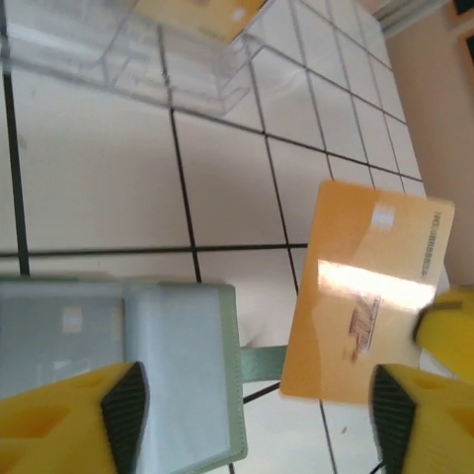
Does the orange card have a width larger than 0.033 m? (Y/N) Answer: Y.
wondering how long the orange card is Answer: 0.083 m.
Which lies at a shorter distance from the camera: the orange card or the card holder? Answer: The orange card.
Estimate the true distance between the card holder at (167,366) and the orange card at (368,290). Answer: 0.116 m.
